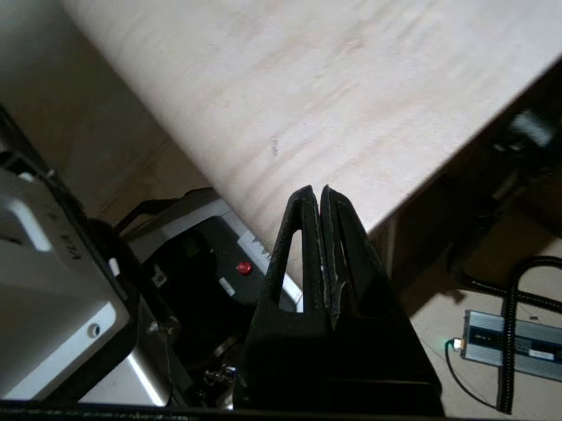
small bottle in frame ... No.
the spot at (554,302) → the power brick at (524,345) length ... 11.7 centimeters.
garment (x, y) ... Not found.
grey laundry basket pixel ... Not in frame.
